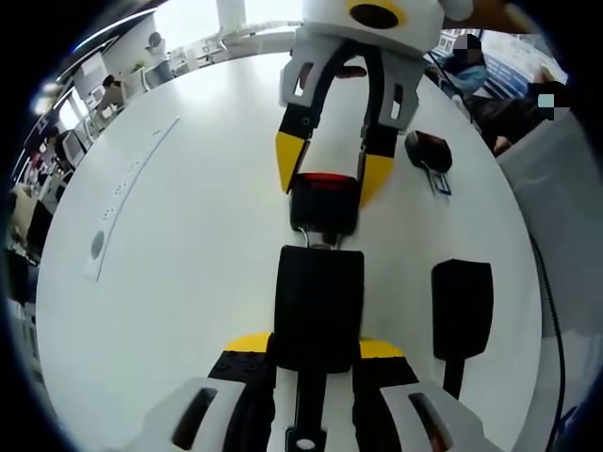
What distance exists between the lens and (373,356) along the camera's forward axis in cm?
8.1

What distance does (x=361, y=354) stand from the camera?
0.083 meters

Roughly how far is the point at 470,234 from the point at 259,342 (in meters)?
0.210

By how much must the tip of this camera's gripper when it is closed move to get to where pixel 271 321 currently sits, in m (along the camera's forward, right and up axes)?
(0.011, -0.030, 0.003)

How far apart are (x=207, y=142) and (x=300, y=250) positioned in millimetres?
195

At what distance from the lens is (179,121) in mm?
234

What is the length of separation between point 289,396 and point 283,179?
16.1 centimetres

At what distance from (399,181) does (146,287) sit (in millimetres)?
260

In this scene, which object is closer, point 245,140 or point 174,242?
point 174,242

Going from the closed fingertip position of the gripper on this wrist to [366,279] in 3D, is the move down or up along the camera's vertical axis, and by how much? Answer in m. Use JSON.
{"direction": "up", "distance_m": 0.030}

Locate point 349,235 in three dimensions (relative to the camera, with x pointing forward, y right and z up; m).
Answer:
(0.152, 0.029, 0.003)

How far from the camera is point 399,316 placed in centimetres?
12.9

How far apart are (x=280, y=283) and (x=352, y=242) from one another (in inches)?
2.69

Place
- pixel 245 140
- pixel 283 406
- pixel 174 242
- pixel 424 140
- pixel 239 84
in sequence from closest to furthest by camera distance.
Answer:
pixel 283 406 → pixel 174 242 → pixel 424 140 → pixel 245 140 → pixel 239 84

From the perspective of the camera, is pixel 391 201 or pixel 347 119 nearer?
pixel 391 201

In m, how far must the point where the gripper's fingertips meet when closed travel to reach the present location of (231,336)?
0.060

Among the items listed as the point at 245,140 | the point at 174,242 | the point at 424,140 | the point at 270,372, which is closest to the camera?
the point at 270,372

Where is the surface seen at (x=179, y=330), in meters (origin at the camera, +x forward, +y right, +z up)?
(0.118, -0.102, -0.070)

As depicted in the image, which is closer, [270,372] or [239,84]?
[270,372]

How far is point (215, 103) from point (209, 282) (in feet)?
0.977

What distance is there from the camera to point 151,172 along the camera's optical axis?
186mm

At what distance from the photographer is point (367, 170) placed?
0.137m

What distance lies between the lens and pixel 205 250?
0.479ft

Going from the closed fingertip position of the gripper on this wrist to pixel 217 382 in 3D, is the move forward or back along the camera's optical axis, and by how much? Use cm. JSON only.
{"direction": "back", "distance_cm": 5.9}

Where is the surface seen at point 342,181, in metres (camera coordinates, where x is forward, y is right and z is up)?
(0.144, 0.024, 0.044)

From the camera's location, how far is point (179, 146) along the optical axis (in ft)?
0.666

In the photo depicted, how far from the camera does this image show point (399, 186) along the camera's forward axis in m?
0.176
